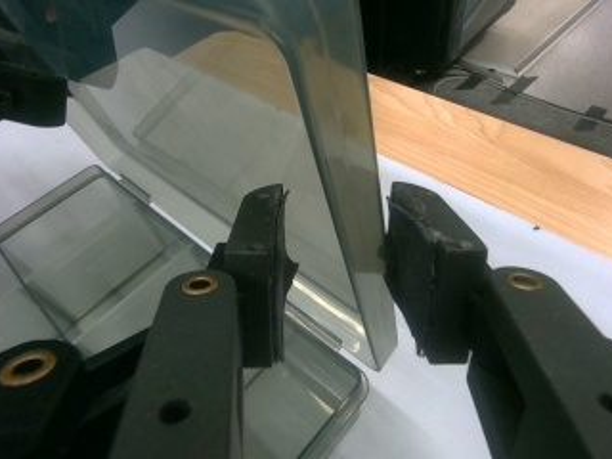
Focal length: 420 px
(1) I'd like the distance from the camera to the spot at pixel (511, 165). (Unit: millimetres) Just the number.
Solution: 278
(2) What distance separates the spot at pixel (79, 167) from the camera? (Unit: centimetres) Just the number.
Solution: 31.2
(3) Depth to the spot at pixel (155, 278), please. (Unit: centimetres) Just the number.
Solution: 18.0
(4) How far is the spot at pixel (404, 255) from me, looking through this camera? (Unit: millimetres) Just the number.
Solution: 90
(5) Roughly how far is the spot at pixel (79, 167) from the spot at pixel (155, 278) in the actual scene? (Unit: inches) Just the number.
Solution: 7.1
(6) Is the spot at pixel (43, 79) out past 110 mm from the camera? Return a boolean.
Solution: True
